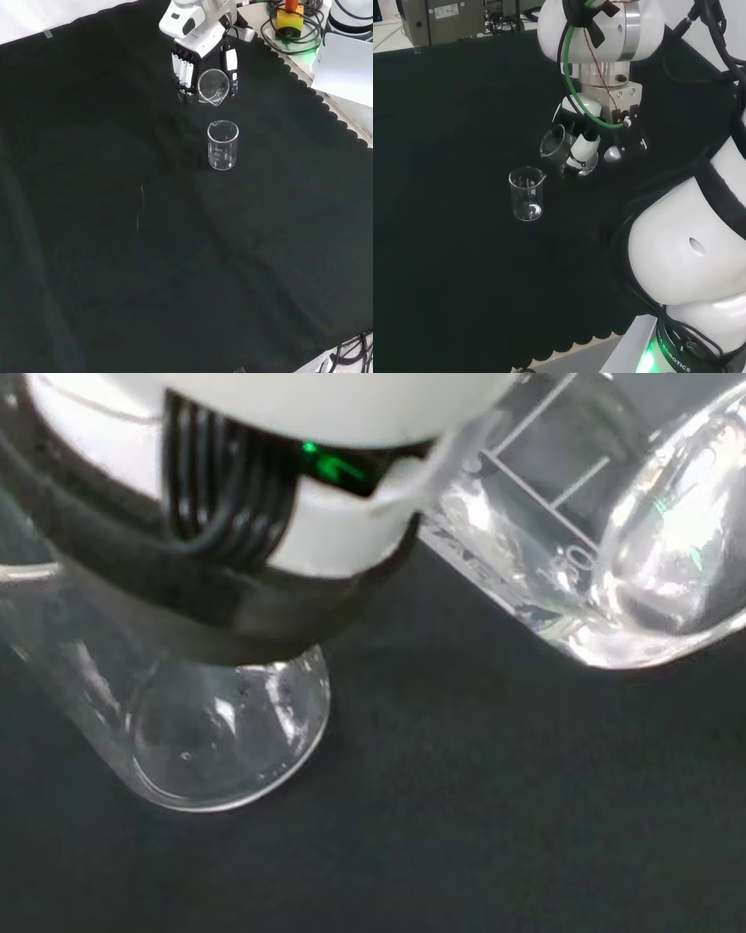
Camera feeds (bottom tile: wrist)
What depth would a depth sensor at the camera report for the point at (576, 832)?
23.3cm

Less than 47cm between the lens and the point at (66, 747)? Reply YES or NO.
YES

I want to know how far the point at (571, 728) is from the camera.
25.0cm

